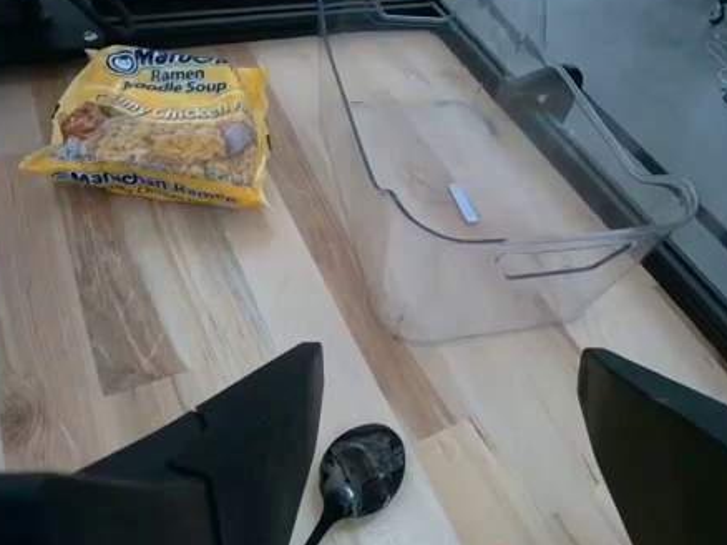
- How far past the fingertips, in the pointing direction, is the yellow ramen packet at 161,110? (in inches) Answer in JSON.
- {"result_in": 10.0}
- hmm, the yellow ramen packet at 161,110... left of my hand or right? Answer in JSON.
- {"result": "left"}
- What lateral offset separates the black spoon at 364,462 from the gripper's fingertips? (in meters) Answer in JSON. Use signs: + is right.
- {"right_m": -0.030}
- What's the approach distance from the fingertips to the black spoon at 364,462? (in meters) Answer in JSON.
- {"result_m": 0.120}
